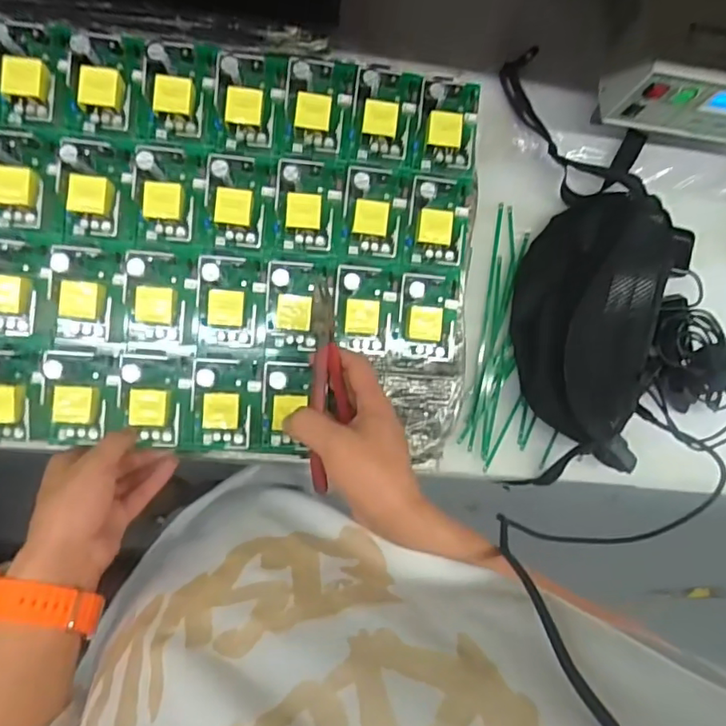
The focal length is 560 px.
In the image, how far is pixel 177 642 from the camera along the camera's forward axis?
1.052 ft

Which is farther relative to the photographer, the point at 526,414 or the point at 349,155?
the point at 526,414

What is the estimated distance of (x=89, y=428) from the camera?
465 mm

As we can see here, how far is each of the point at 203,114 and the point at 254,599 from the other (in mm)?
383

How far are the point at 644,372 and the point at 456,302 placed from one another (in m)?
0.237

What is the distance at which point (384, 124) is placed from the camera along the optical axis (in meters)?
0.487

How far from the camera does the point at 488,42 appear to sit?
0.646 metres

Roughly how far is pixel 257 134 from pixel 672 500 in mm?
599

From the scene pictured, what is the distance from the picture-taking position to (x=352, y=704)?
0.816 ft

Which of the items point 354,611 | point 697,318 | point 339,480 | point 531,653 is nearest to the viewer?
point 531,653

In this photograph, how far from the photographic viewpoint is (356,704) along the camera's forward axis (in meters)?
0.248

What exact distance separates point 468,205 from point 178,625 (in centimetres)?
41.0

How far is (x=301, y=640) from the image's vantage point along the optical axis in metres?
0.297

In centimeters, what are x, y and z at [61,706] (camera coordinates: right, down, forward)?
(-19.5, 22.2, 36.2)

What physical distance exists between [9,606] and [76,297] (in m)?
0.231

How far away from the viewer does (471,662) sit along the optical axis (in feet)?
0.854

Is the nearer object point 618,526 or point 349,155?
point 349,155

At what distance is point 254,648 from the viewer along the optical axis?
0.981ft

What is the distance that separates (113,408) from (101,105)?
0.247 meters

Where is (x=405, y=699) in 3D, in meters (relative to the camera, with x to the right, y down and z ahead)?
(0.019, 0.146, 0.244)

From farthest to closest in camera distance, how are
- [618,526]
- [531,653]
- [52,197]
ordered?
[618,526] → [52,197] → [531,653]

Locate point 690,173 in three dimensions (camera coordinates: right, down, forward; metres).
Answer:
(0.400, -0.231, 0.685)

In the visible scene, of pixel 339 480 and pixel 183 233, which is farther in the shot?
pixel 183 233
